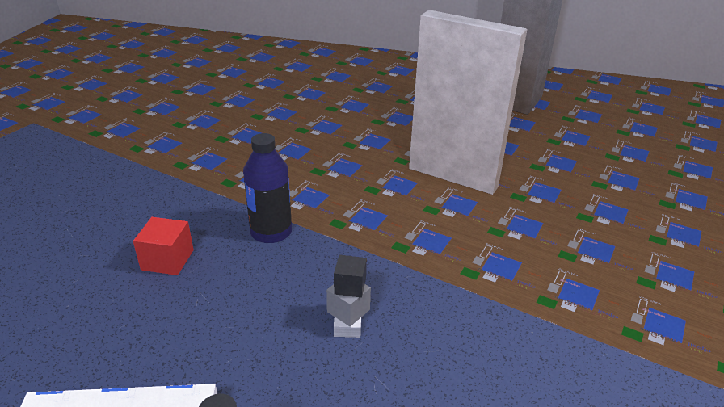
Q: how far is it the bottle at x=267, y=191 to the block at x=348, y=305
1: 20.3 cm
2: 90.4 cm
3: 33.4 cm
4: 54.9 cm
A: 1: 20.3 cm
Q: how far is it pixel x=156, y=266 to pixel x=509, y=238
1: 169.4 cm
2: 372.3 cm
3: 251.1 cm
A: 1: 169.4 cm
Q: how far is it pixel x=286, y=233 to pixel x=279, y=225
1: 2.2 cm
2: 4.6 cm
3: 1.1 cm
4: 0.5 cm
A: 1: 2.2 cm
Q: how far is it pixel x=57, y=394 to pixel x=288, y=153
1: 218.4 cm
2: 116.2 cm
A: 1: 218.4 cm
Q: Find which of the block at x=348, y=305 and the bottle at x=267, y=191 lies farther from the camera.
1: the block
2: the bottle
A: 2: the bottle
